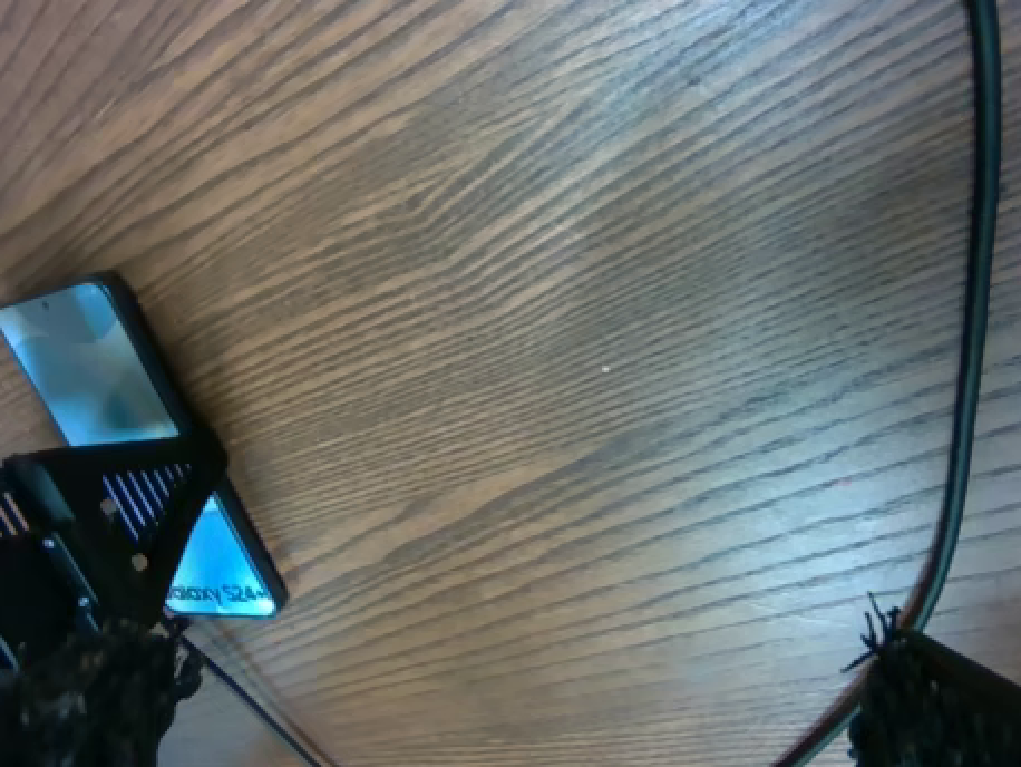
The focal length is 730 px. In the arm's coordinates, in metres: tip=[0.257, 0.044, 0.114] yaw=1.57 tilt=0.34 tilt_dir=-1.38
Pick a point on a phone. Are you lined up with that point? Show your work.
Phone: at (76, 333)
Where the gripper would land: (676, 324)
Gap right in the picture: about -0.222 m
Gap up in the picture: about -0.032 m
Picture right, in the arm's axes = (cos(yaw), sin(yaw)) = (cos(1.57), sin(1.57)) = (0.001, 1.000)
Picture up, in the arm's axes = (-sin(yaw), cos(yaw)) = (-1.000, 0.001)
Move = gap right * picture right + gap up * picture up = -0.222 * (0.001, 1.000) + (-0.032) * (-1.000, 0.001) = (0.032, -0.222) m
Goal = tip + move = (0.257, 0.044) + (0.032, -0.222) = (0.289, -0.178) m
Length of the move = sqrt(0.032^2 + (-0.222)^2) = 0.224 m
Lined up (within 0.02 m)? 0.224 >= 0.02, so no
